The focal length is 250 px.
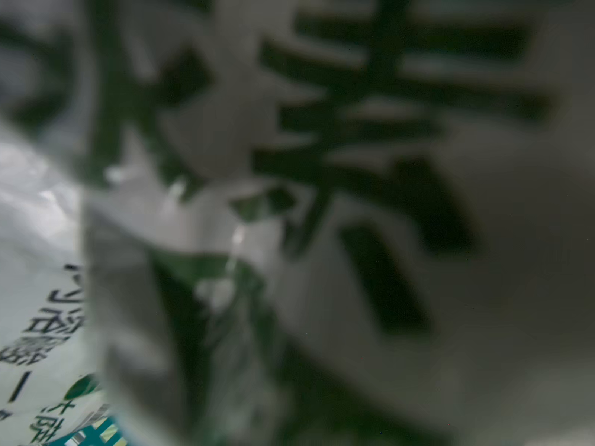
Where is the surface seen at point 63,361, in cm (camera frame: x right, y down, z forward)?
(-8.9, 4.9, 10.0)

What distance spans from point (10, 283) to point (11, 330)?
0.02m

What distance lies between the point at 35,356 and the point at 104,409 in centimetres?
6.3

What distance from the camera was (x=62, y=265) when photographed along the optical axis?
7.7 centimetres

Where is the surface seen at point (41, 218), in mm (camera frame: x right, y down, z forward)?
(-70, -1, 71)

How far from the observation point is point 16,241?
69 mm

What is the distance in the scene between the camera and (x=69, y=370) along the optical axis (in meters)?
0.10

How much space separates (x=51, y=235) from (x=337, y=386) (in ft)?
0.28

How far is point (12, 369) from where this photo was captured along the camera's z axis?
0.09 m

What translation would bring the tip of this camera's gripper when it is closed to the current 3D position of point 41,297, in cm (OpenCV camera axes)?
(-8.1, -2.8, -1.7)

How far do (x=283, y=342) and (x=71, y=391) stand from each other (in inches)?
4.38

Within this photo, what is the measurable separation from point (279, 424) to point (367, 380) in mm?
24

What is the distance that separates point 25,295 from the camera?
7.6 centimetres

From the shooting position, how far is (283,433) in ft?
0.21

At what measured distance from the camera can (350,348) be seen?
68 millimetres

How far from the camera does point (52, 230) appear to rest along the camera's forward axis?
7.3 cm

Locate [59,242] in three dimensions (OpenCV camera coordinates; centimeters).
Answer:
(-6.8, 0.5, 7.5)

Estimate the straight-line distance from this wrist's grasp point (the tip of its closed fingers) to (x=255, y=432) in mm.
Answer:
39

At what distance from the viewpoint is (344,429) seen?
2.67 inches
